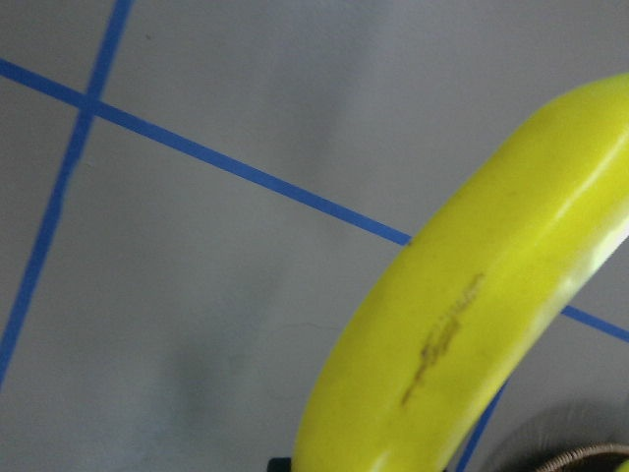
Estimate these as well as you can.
the surface at column 115, row 337 camera range: 34.3 centimetres
depth at the surface at column 600, row 237: 10.2 centimetres
the surface at column 27, row 38 depth from viewpoint: 29.2 centimetres
the surface at column 456, row 148 to the surface at column 600, row 237 dist: 28.1 centimetres
the surface at column 105, row 346 depth from viewpoint: 34.3 centimetres
the surface at column 268, row 408 camera depth: 38.1 centimetres
the surface at column 105, row 346–the surface at column 296, row 269 distance: 15.5 centimetres
range to the surface at column 456, row 148: 37.0 centimetres
